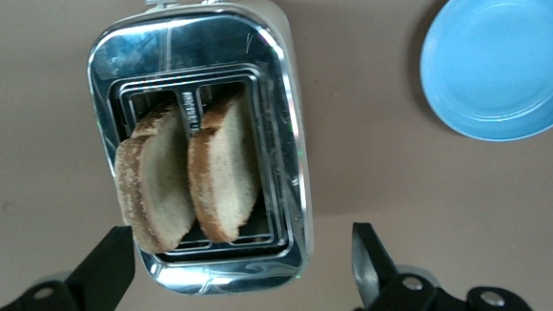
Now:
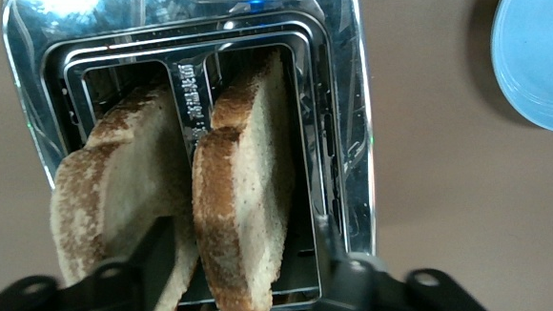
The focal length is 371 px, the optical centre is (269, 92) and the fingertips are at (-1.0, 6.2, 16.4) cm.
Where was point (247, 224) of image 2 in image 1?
[220, 183]
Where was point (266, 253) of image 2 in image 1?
[236, 206]
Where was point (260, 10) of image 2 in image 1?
[228, 62]
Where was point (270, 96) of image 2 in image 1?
[243, 110]
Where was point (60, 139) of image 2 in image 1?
[116, 134]
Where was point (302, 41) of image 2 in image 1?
[252, 79]
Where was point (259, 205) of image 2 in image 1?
[230, 175]
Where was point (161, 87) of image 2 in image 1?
[175, 103]
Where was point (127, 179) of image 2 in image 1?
[154, 155]
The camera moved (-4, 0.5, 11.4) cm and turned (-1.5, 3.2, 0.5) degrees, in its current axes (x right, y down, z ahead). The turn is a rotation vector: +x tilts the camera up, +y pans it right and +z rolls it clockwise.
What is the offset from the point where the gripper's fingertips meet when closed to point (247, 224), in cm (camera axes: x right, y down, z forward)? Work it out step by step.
Match in image 1: (220, 183)
Lens distortion: small
Corrected for the turn = (220, 183) rotated by (1.5, -3.2, -0.5) degrees = (200, 174)
Shift in y = 174 - 224 = -50 px
Pixels from centre = 174 - 92 = 82 px
Depth = (focal length * move down - pixels from centre * move ahead) / shift = (371 * 0.5 - 82 * 11.4) / (-50) = (185.5 - 934.8) / (-50) = -749.3 / (-50) = 15.0 cm
Right of the camera = (x - centre x) * depth / focal length = (247 - 269) * 15.0 / 371 = -0.9 cm
Down from the camera = (y - centre y) * depth / focal length = (224 - 92) * 15.0 / 371 = 5.3 cm
From the fingertips = (right, down, depth) - fingertips = (-0.9, 5.3, 15.0) - (-1.0, 6.2, 16.4) = (0.1, -0.9, -1.4) cm
Between the fingers? yes
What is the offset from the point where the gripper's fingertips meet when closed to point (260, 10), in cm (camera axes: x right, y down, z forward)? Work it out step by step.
Match in image 1: (228, 62)
Lens distortion: small
Corrected for the turn = (228, 62) rotated by (1.5, -3.2, -0.5) degrees = (206, 52)
Shift in x = 206 - 260 = -54 px
Pixels from centre = 206 - 269 = -63 px
Depth = (focal length * move right - pixels from centre * move ahead) / shift = (371 * (-4) - (-63) * 11.4) / (-54) = (-1484 - (-718.2)) / (-54) = -765.8 / (-54) = 14.2 cm
Right of the camera = (x - centre x) * depth / focal length = (260 - 269) * 14.2 / 371 = -0.3 cm
Down from the camera = (y - centre y) * depth / focal length = (10 - 92) * 14.2 / 371 = -3.1 cm
From the fingertips = (right, down, depth) - fingertips = (-0.3, -3.1, 14.2) - (-1.0, 6.2, 16.4) = (0.7, -9.3, -2.2) cm
Between the fingers? no
